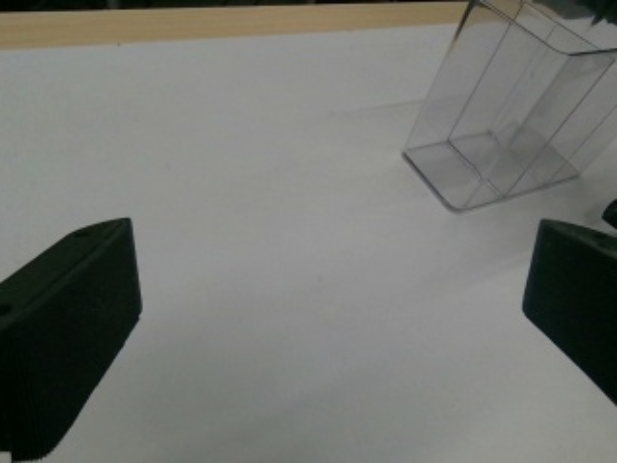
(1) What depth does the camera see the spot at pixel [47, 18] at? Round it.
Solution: around 13 in
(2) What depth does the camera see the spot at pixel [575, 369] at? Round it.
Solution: around 8 in
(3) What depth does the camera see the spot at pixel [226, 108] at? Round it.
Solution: around 11 in
